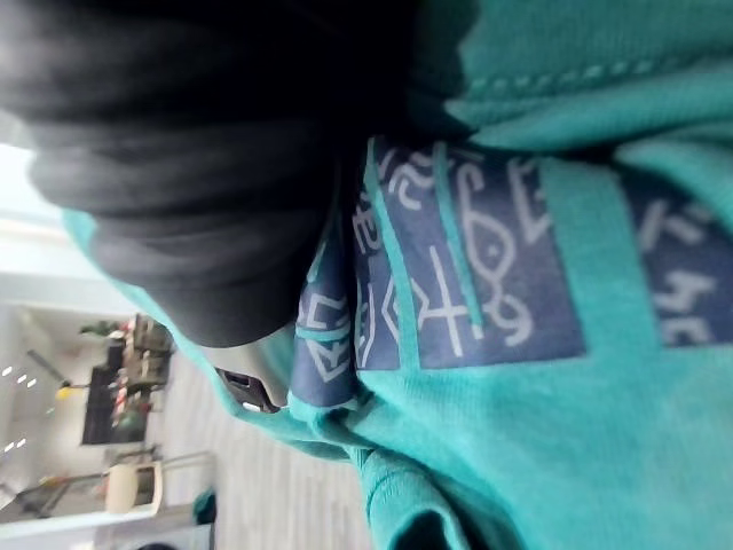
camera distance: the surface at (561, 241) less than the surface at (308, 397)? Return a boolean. true
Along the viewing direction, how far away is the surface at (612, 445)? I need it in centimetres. approx. 4.3 centimetres
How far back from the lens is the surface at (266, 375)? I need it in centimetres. approx. 8.9 centimetres
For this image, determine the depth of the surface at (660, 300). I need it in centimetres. approx. 4.0 centimetres
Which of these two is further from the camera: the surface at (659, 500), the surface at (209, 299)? the surface at (209, 299)
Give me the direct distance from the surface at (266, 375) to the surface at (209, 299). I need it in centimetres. approx. 3.0 centimetres
